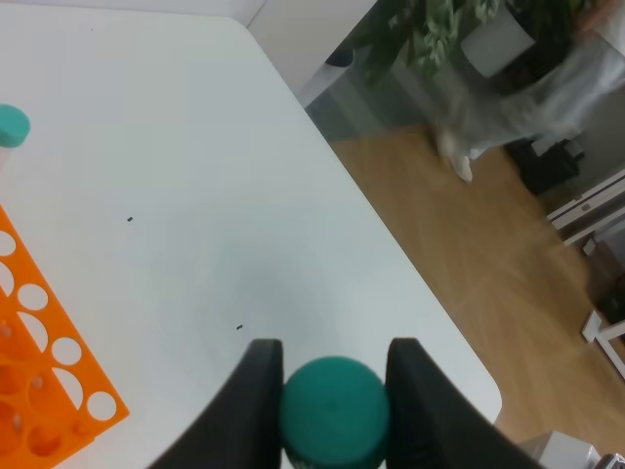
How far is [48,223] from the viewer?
1.109 feet

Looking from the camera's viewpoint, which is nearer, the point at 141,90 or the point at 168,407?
the point at 168,407

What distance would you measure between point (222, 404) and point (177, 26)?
1.579 feet

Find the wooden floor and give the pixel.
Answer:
[488,244]

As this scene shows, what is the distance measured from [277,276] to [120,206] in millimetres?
119

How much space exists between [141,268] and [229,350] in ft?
0.240

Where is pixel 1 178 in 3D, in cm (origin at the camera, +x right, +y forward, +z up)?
(-17.9, 33.8, 3.4)

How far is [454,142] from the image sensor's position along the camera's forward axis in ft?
9.626

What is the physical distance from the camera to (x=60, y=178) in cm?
35.9

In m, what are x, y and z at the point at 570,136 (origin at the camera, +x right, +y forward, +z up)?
(1.650, 3.900, 0.663)

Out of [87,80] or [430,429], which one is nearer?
[430,429]

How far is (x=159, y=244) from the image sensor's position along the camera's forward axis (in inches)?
14.81

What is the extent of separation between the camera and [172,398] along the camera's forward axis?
12.82 inches

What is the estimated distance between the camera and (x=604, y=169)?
148.45 inches

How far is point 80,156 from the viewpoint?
37.7 centimetres

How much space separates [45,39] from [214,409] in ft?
1.301

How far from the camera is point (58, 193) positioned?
1.154ft

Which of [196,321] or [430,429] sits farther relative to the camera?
[196,321]
